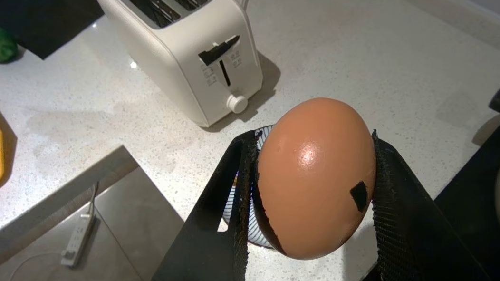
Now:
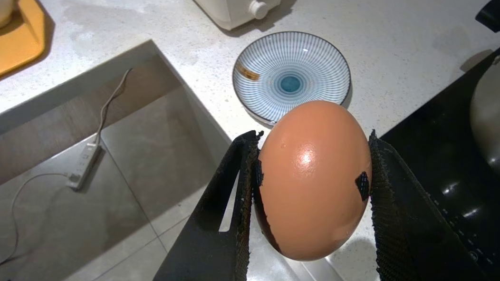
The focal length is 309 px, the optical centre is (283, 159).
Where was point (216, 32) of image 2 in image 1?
[194, 128]
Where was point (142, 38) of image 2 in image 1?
[112, 145]
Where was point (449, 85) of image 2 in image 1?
[464, 165]
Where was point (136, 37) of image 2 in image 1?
[106, 145]
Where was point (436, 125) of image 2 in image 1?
[456, 220]
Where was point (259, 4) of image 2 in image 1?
[237, 99]
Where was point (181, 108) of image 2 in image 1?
hidden
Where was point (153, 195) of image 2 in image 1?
[154, 264]
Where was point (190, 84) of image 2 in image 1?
[169, 198]
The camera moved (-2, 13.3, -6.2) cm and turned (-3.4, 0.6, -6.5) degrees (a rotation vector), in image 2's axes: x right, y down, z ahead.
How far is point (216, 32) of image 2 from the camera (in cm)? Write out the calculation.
Same point in image 1: (194, 128)
Lens distortion: small
With the camera's turn undone = (194, 128) rotated by (3.4, -0.6, 6.5) degrees = (195, 99)
Parallax in y = 99 - 32 = 67 px
Pixels from centre = 99 - 159 = -60 px
Depth = (focal length × move down - pixels from centre × move ahead) / parallax = (309 × 13.3 - (-60) × (-6.2)) / 67 = (4109.7 - 372) / 67 = 3737.7 / 67 = 55.8 cm
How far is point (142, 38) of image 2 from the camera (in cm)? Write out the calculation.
Same point in image 1: (112, 145)
Lens distortion: small
With the camera's turn undone = (112, 145) rotated by (3.4, -0.6, 6.5) degrees = (110, 107)
Parallax in y = 107 - 38 = 69 px
Pixels from centre = 107 - 159 = -52 px
Depth = (focal length × move down - pixels from centre × move ahead) / parallax = (309 × 13.3 - (-52) × (-6.2)) / 69 = (4109.7 - 322.4) / 69 = 3787.3 / 69 = 54.9 cm
